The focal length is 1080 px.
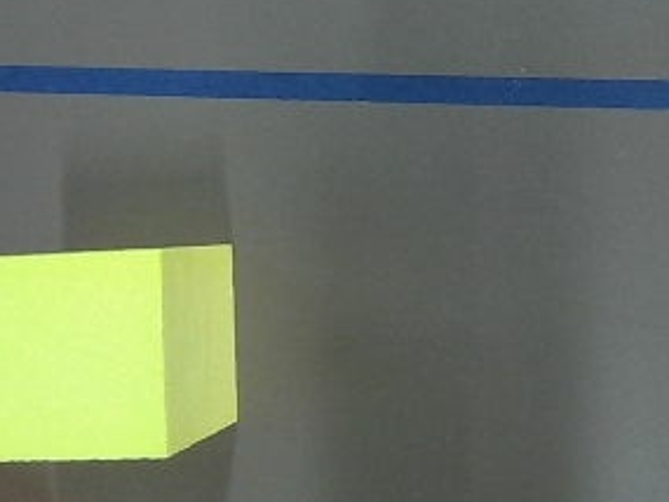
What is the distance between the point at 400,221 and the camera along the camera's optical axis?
0.383 meters

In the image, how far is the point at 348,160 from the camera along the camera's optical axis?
1.270ft

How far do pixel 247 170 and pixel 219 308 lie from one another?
50 mm

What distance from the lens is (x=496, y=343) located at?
37.6 cm

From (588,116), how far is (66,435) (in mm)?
196

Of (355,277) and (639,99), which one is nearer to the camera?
(639,99)

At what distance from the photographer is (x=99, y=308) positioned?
1.135 ft

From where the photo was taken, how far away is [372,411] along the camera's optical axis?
0.388 m

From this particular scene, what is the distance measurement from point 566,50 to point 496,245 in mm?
72

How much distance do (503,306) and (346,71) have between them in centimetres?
10.0

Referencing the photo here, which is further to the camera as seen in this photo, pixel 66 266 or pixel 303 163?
pixel 303 163

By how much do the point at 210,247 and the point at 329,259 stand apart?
44mm

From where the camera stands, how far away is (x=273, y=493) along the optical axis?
39.9 centimetres

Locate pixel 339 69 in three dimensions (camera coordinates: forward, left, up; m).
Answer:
(0.386, -0.002, 0.065)

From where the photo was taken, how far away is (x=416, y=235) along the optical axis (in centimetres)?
38.2

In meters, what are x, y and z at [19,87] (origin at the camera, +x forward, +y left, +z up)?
(0.418, 0.116, 0.061)

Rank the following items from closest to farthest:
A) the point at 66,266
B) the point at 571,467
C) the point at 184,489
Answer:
1. the point at 66,266
2. the point at 571,467
3. the point at 184,489

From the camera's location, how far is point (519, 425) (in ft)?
1.231

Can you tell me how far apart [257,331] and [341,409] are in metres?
0.041

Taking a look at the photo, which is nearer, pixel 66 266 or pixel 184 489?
pixel 66 266

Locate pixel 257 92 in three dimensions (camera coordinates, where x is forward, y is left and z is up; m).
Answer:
(0.394, 0.028, 0.057)

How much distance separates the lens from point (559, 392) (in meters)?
0.371

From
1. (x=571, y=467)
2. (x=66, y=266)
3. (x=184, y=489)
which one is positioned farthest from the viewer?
(x=184, y=489)
